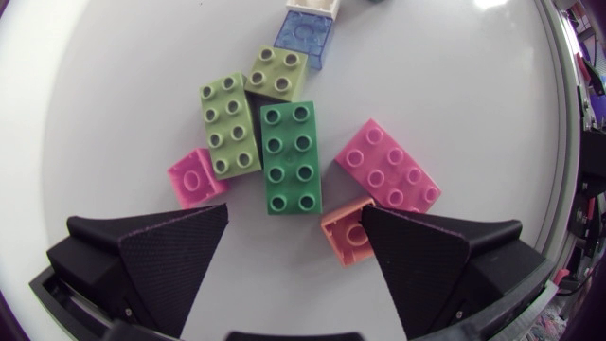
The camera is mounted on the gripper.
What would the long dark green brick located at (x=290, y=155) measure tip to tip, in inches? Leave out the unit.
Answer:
2.4
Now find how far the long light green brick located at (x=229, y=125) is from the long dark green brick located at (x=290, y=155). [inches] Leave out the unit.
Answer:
1.6
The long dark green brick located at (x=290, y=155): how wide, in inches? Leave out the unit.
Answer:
1.2
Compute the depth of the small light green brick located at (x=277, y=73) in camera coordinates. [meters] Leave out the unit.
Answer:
0.119
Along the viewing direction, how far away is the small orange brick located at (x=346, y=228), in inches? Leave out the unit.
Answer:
4.5
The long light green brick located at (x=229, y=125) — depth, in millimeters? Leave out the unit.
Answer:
123
